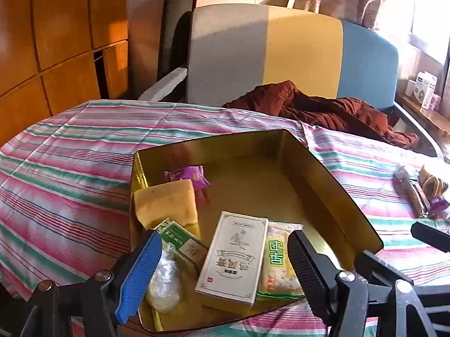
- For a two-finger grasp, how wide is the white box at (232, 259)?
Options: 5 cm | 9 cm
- 5 cm
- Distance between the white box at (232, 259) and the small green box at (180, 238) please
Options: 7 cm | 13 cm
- 7 cm
